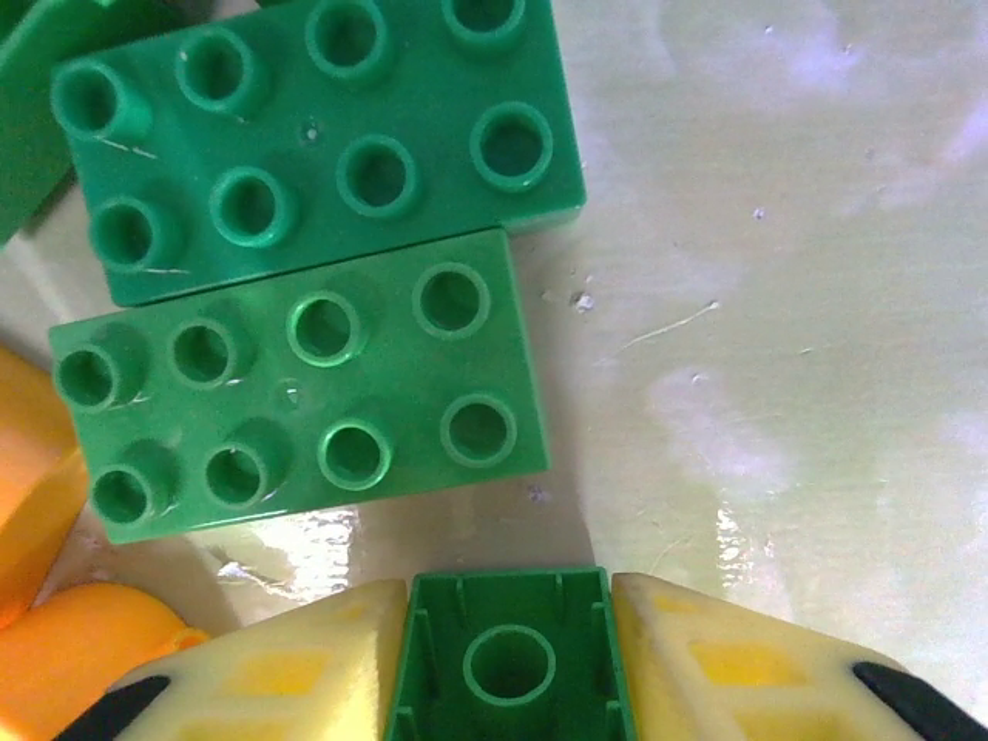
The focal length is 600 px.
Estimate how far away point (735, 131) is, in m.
0.09
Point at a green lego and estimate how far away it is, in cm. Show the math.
Location: (362, 378)
Endpoints: (79, 437), (527, 348)
Size in pixels = sqrt((527 - 79)^2 + (437 - 348)^2) = 457 px
True size: about 6.2 cm
Distance from the camera = focal length * true size / size in pixels = 600 * 6.2 / 457 = 8.1 cm
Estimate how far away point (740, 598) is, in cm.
9.8
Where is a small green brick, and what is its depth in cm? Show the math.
Location: (513, 655)
Endpoints: (403, 654), (619, 654)
Size in pixels = 619 - 403 = 216 px
True size: about 2.9 cm
Distance from the camera = focal length * true size / size in pixels = 600 * 2.9 / 216 = 8.1 cm
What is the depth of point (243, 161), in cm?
7.3
